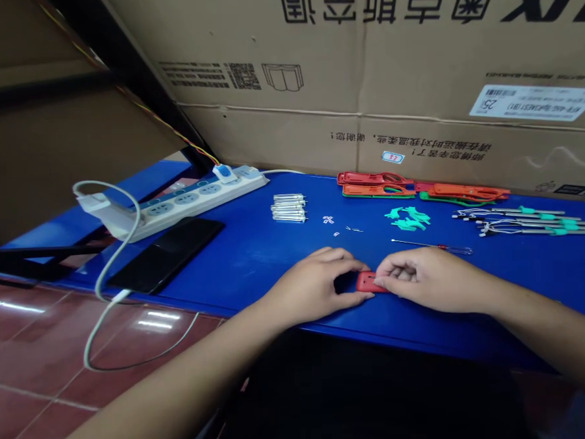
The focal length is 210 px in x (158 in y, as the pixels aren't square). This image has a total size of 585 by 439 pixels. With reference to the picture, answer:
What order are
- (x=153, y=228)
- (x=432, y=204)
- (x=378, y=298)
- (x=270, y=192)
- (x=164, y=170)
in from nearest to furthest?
(x=378, y=298), (x=432, y=204), (x=153, y=228), (x=270, y=192), (x=164, y=170)

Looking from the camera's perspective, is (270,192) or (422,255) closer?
(422,255)

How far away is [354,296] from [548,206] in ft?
1.481

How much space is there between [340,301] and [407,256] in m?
0.104

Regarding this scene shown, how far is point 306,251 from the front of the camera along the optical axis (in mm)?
350

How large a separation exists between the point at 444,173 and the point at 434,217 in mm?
134

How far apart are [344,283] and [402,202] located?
0.243m

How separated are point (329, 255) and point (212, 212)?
0.945 feet

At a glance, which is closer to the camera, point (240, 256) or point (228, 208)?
point (240, 256)

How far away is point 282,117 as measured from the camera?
1.353 feet

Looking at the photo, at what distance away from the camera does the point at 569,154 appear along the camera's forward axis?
0.247m

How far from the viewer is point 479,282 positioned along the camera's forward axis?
15.1cm

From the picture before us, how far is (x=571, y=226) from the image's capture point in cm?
25.7

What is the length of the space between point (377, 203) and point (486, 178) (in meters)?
0.232

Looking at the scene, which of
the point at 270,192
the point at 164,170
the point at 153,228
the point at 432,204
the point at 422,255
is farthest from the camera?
the point at 164,170

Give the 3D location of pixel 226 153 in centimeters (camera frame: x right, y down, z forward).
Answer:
(-14.7, -20.5, 56.1)

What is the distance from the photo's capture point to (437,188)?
0.368 metres

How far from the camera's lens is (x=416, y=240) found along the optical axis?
0.309 m

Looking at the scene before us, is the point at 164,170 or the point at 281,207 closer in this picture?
the point at 281,207

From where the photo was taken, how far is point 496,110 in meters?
0.247

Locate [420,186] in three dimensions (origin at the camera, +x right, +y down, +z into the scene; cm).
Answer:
(27.3, -9.7, 40.5)

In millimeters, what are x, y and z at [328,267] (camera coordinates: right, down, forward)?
(41, 73, 239)

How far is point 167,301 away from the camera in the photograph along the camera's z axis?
34.7 cm
